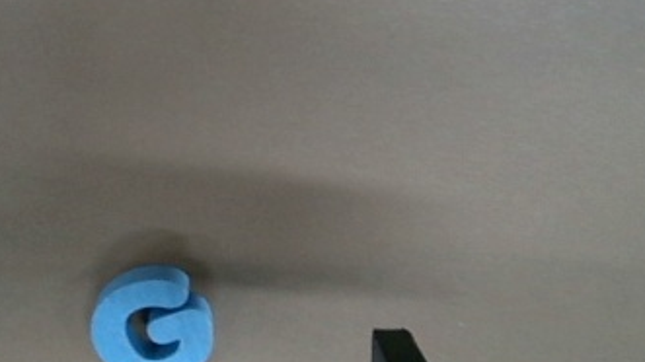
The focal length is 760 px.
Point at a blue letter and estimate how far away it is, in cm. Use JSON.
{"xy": [151, 325], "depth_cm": 19.6}
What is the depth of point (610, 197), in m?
0.188
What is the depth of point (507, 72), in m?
0.181
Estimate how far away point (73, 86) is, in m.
0.187
